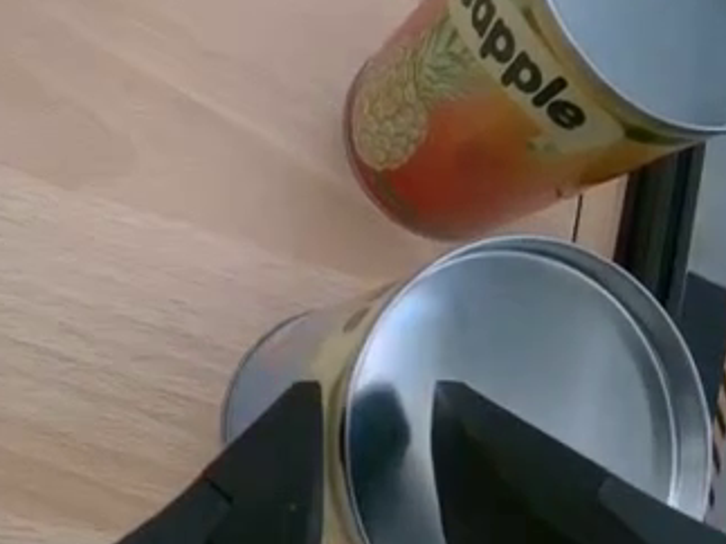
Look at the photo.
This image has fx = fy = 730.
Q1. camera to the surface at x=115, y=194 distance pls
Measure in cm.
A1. 19.8 centimetres

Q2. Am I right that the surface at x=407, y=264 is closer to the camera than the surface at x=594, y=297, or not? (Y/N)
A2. N

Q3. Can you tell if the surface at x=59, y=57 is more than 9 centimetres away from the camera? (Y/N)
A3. Y

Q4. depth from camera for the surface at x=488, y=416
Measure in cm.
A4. 9.8 centimetres

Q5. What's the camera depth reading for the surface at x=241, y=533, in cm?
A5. 6.3 centimetres

